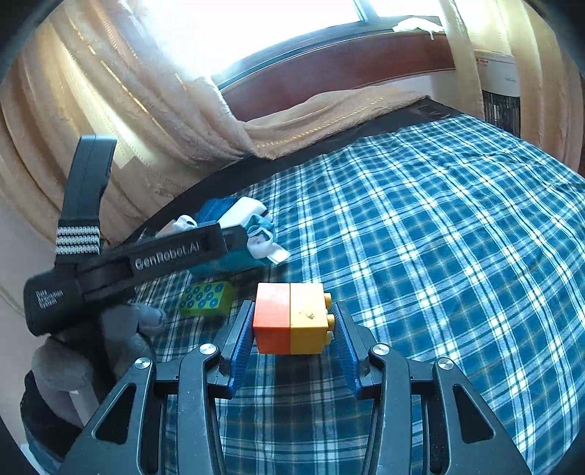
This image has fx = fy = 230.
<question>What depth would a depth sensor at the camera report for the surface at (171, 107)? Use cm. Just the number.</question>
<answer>26.5</answer>
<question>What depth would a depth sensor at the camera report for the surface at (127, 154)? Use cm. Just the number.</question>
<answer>38.4</answer>
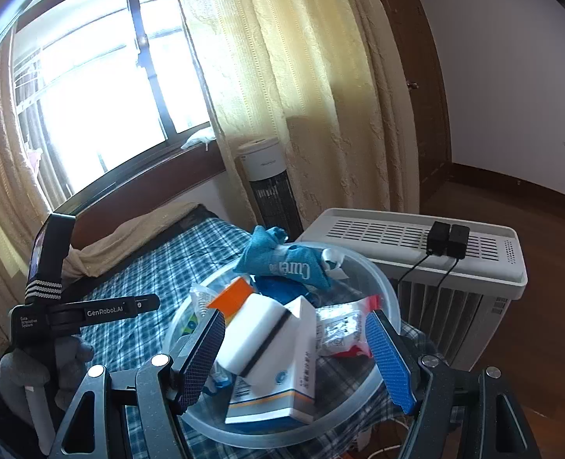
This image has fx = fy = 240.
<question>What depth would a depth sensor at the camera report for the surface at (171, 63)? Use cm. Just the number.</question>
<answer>61.1</answer>
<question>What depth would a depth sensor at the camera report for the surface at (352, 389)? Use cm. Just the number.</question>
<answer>14.5</answer>
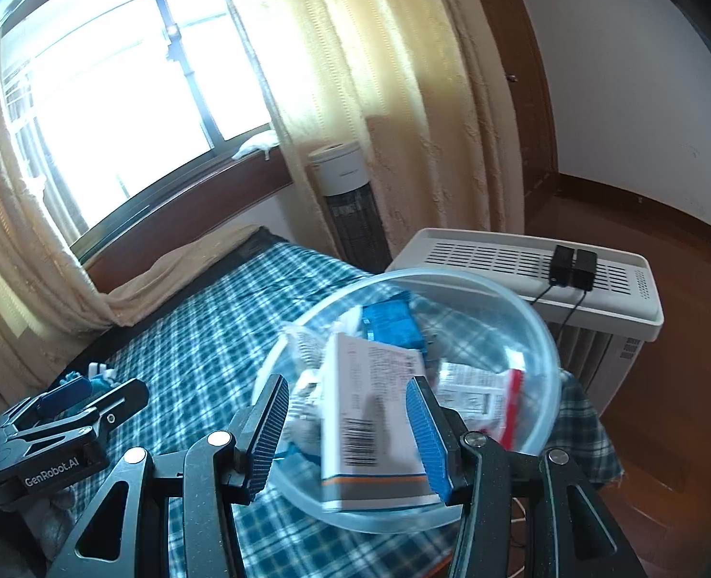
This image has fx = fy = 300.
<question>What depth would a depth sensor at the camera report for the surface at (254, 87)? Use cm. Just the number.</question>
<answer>49.9</answer>
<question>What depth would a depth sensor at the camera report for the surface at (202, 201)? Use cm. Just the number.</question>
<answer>58.6</answer>
